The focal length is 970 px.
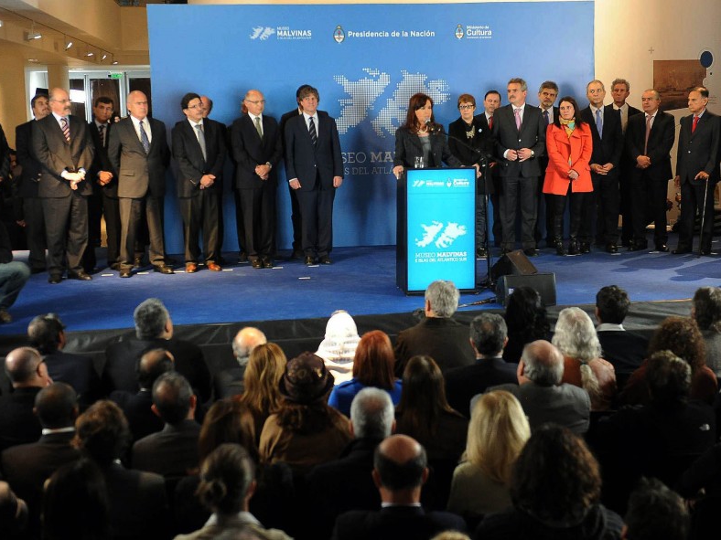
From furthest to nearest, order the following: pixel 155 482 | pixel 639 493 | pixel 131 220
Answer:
pixel 131 220 > pixel 155 482 > pixel 639 493

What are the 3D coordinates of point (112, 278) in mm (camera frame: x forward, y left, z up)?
(8472, 2162, -72)

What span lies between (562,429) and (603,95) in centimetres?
744

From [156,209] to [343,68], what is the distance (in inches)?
101

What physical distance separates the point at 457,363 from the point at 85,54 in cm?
1451

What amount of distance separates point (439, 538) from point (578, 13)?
890cm

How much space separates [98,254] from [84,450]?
286 inches

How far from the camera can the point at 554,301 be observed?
6.75m

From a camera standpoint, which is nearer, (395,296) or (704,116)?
(395,296)

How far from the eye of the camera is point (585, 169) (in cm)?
929

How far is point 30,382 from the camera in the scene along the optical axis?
12.9 feet

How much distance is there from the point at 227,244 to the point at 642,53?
5861 millimetres

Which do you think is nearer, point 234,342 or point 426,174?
point 234,342

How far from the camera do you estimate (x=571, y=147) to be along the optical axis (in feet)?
30.3

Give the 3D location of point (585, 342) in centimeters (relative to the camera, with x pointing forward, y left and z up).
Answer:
(438, -101, -33)

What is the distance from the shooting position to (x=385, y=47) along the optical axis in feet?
32.8

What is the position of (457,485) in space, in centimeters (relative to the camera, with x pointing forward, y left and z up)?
(311, -31, -69)

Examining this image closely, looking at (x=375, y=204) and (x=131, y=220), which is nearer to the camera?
(x=131, y=220)

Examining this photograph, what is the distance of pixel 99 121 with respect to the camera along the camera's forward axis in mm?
9033

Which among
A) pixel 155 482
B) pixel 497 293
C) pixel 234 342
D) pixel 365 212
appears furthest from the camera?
pixel 365 212

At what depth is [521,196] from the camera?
30.7 feet

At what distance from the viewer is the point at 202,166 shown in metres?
8.76

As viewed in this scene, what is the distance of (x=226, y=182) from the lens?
9547 mm
